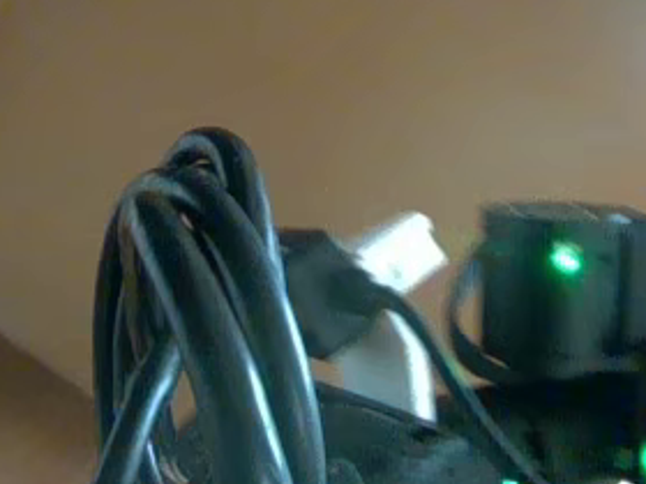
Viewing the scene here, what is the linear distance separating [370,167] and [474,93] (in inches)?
5.42

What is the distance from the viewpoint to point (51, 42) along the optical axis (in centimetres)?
88.6

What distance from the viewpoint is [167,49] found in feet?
2.83

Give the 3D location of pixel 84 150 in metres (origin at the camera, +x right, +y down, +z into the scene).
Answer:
(-0.292, -0.111, 0.902)

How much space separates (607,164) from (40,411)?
0.69 m

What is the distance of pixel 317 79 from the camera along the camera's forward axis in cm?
84.1

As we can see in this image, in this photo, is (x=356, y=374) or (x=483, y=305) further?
(x=483, y=305)

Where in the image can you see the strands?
[220, 349]

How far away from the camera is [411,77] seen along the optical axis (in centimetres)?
82.1

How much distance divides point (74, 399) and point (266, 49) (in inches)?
19.16

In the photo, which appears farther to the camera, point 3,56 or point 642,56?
point 3,56

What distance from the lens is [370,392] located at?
0.27 meters

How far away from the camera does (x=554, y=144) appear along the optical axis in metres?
0.81

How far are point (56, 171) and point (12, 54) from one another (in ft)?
0.50

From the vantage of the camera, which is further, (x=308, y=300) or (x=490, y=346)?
(x=490, y=346)

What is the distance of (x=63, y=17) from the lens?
0.88 meters

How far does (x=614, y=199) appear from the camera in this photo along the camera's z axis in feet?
2.65

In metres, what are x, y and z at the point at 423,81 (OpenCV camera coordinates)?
(0.108, -0.175, 0.820)
